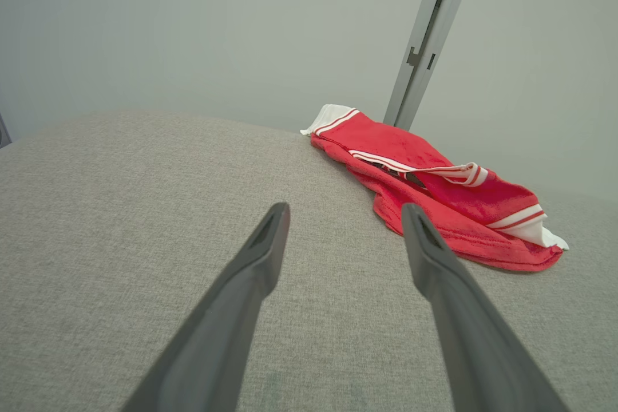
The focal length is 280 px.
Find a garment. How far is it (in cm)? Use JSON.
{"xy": [483, 210], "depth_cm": 28.5}
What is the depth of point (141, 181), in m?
0.257
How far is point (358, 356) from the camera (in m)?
0.177
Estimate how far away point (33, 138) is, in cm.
29.5
